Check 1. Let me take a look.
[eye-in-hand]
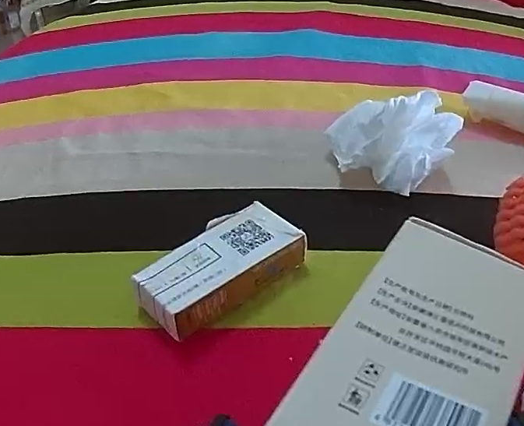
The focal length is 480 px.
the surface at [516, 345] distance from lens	11.0 centimetres
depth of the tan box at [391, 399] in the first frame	10.2 centimetres
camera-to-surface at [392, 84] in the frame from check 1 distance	34.4 centimetres
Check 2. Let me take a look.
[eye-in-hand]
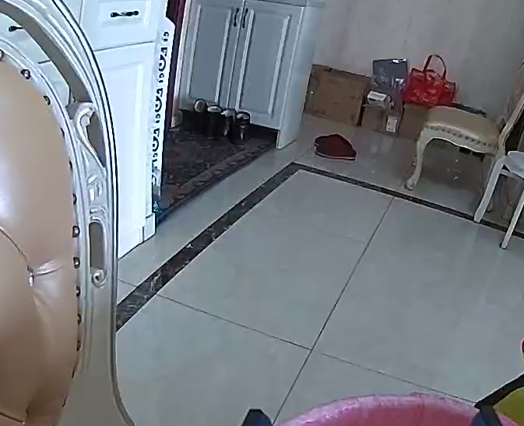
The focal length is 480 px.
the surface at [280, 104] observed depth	303.9 centimetres
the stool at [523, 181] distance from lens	220.9 centimetres
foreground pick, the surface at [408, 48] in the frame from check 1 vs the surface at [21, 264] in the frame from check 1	the surface at [21, 264] in the frame from check 1
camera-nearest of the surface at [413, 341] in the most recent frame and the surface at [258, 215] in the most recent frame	the surface at [413, 341] in the most recent frame
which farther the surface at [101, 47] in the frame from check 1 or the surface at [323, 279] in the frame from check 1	the surface at [101, 47] in the frame from check 1
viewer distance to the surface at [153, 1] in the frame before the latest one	53.4 centimetres
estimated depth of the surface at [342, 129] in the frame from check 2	374.7 centimetres
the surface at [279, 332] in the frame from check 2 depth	152.0 centimetres
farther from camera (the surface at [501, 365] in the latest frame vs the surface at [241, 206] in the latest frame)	the surface at [241, 206] in the latest frame
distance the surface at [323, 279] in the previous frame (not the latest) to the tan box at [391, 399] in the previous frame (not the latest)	9.9 centimetres
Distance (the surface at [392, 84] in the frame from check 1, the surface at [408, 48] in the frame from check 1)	8.7 centimetres
